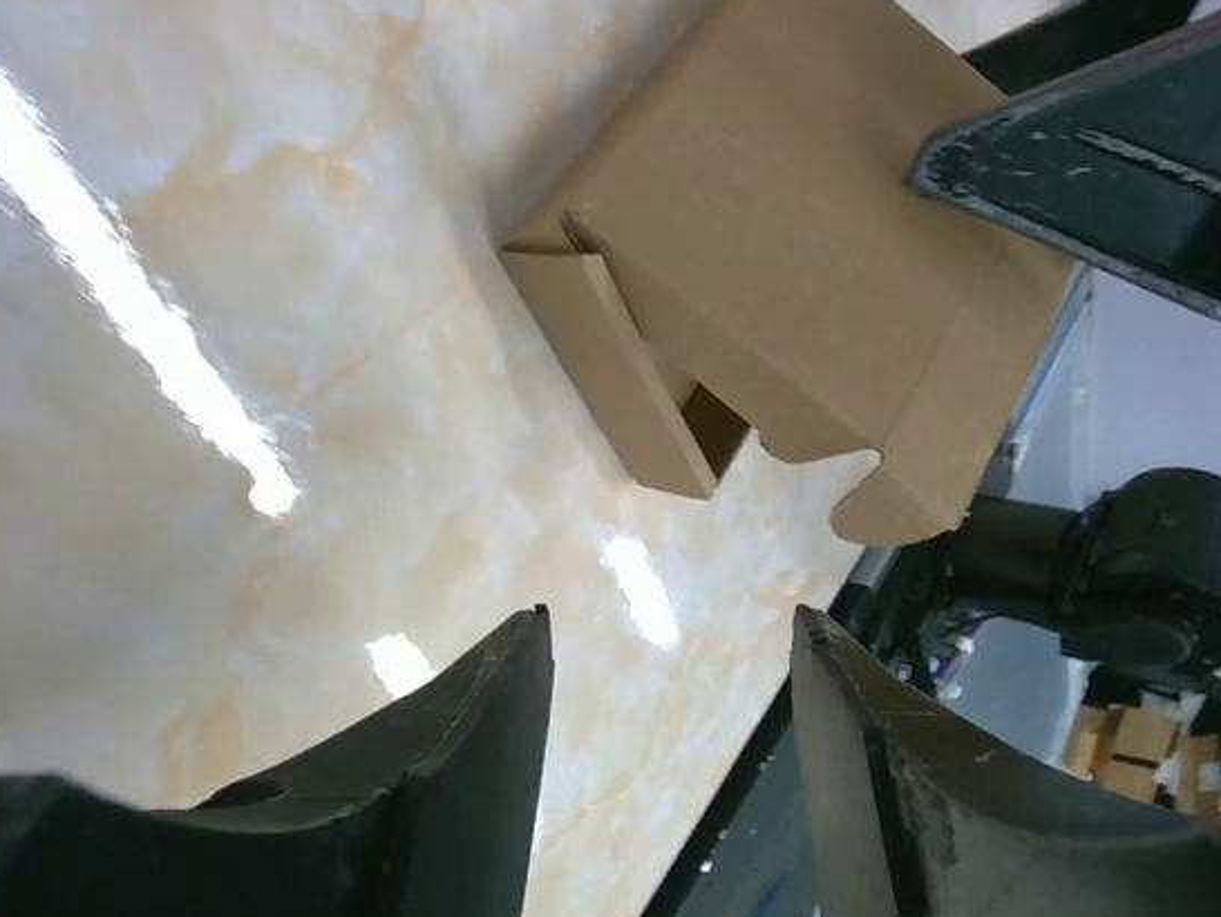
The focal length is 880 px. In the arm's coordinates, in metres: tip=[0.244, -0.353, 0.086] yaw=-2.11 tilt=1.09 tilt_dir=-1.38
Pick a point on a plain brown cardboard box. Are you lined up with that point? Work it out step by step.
Plain brown cardboard box: at (736, 253)
Going straight down, the gripper lands at: (404, 563)
Error right in the picture ≈ 0.056 m
Error up in the picture ≈ 0.065 m
Picture right, in the arm's axes = (cos(yaw), sin(yaw)) = (cos(-2.11), sin(-2.11)) = (-0.513, -0.858)
Picture up, in the arm's axes = (-sin(yaw), cos(yaw)) = (0.858, -0.513)
Move = error right · picture right + error up · picture up = 0.056 · (-0.513, -0.858) + 0.065 · (0.858, -0.513) = (0.027, -0.081) m
Target = tip + move = (0.244, -0.353) + (0.027, -0.081) = (0.271, -0.434) m
Distance to move = √(0.027² + (-0.081)²) = 0.085 m
Lined up (within 0.02 m)? 0.085 ≥ 0.02, so no
